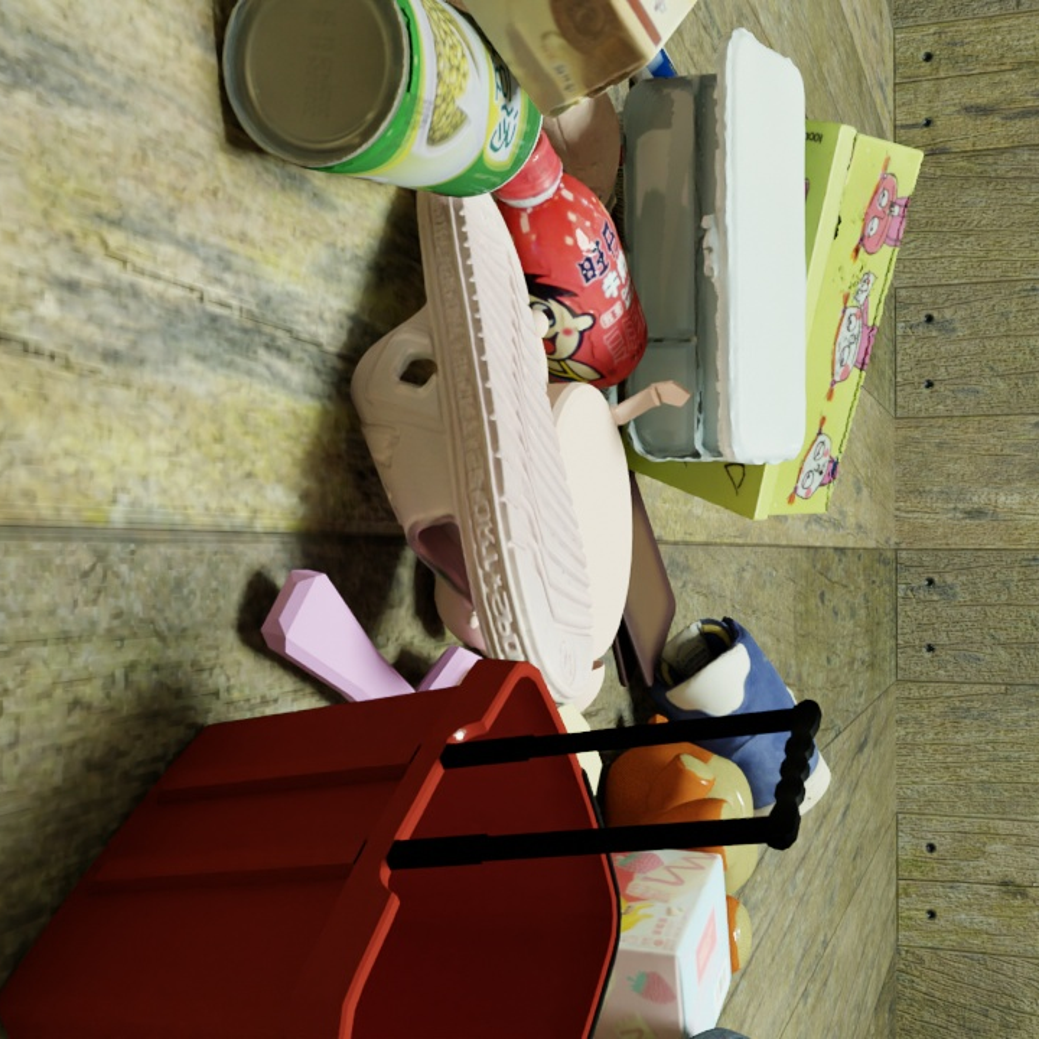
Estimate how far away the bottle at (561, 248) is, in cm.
63.0
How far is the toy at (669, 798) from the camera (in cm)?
76.6
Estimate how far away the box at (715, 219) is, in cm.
68.4
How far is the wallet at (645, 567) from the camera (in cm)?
82.9
